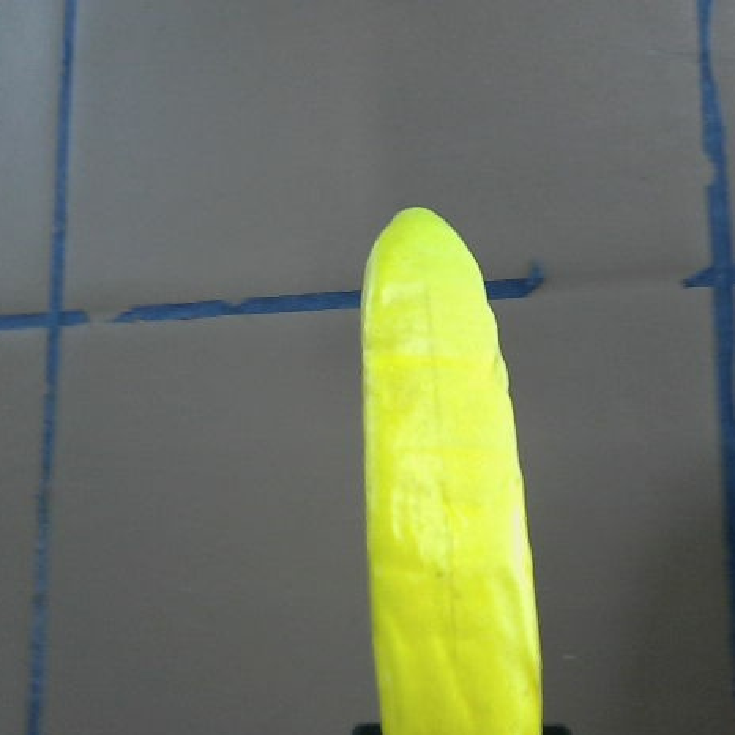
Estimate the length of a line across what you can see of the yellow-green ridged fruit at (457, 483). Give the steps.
Real size ~ 2.6 cm
Endpoints: (366, 489), (520, 479)
Apparent size = sqrt((520 - 366)**2 + (489 - 479)**2) = 154 px
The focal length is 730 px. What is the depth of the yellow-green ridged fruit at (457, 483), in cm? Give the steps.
Distance = focal length * real size / apparent size = 730 * 2.6 / 154 = 12.3 cm
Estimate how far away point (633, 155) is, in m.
0.369
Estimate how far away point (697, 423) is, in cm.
34.5
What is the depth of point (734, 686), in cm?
32.7
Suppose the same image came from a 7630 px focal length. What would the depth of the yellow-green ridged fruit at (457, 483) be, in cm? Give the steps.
Distance = focal length * real size / apparent size = 7630 * 2.6 / 154 = 128.8 cm
